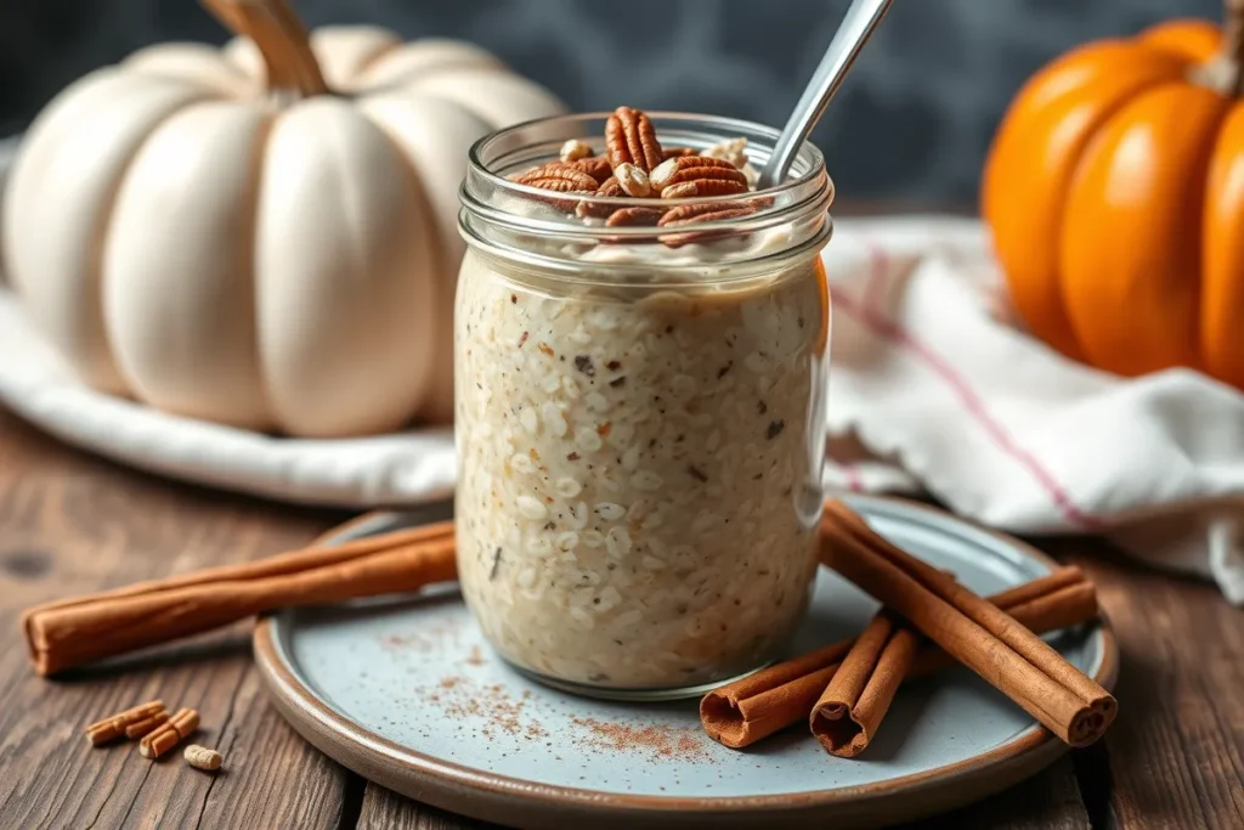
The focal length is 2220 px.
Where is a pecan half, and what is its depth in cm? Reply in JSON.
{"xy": [701, 218], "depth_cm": 45.6}
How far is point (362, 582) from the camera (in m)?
0.532
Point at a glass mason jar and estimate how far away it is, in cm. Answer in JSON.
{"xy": [638, 422], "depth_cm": 46.2}
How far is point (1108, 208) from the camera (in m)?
0.665
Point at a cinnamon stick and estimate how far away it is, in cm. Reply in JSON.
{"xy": [231, 597], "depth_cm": 52.1}
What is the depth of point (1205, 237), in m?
0.655
